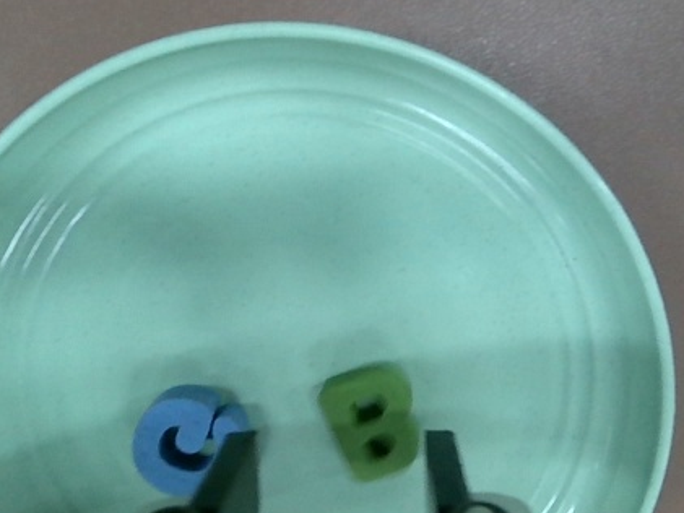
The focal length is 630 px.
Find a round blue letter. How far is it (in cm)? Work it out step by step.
Position in the image: (187, 439)
Edge pixels: (146, 479), (220, 392)
Size in the image = sqrt((220 - 146)^2 + (479 - 392)^2) = 114 px
True size ≈ 3.3 cm
Distance from the camera = focal length * true size / size in the image = 630 * 3.3 / 114 = 18.2 cm
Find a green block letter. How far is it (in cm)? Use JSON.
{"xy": [371, 422], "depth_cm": 17.5}
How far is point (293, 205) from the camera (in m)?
0.17
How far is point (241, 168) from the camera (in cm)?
16.8
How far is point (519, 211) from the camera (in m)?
0.17
